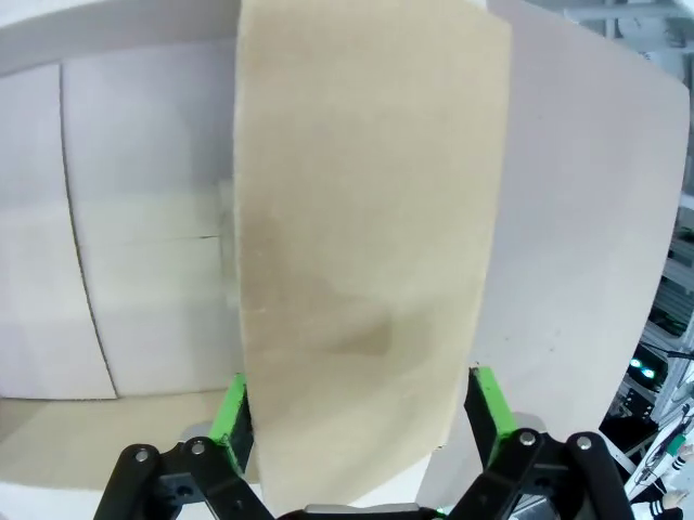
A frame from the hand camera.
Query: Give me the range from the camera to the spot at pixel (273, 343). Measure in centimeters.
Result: about 12.0 centimeters
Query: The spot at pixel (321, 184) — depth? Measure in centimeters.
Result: about 10.9 centimeters
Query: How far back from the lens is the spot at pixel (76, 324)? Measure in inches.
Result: about 9.0 inches
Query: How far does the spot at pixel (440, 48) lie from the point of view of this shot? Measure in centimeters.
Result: about 11.5 centimeters
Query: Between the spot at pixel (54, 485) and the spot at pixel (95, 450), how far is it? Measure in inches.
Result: about 1.7 inches
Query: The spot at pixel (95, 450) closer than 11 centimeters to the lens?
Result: no
